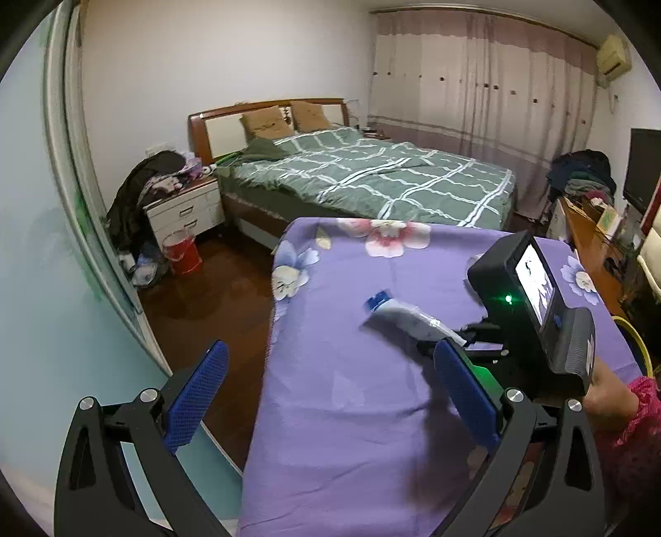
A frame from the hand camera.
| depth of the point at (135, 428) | 0.04 m |
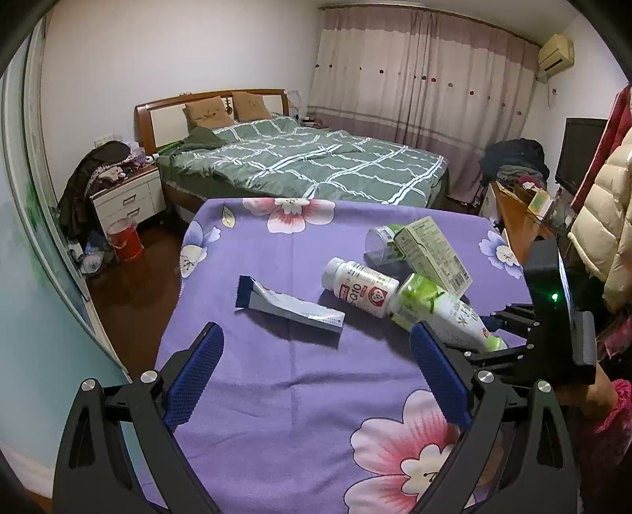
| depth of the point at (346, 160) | 1.37 m |
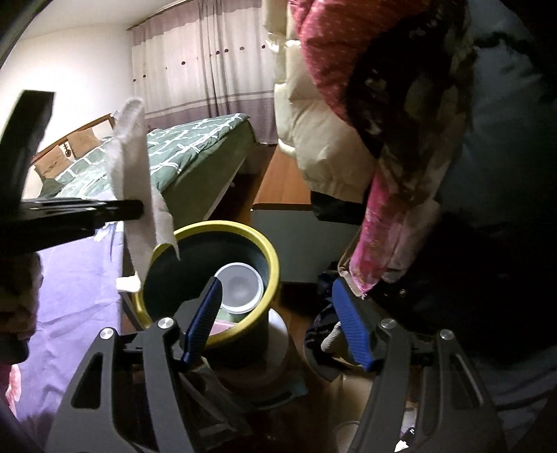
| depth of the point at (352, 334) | 0.08 m |
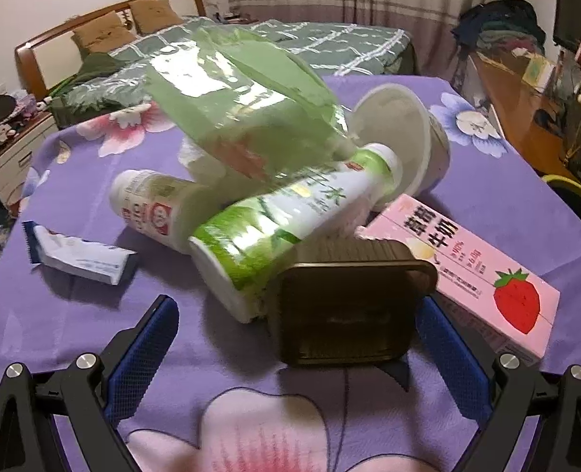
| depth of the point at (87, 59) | 1.30 m |
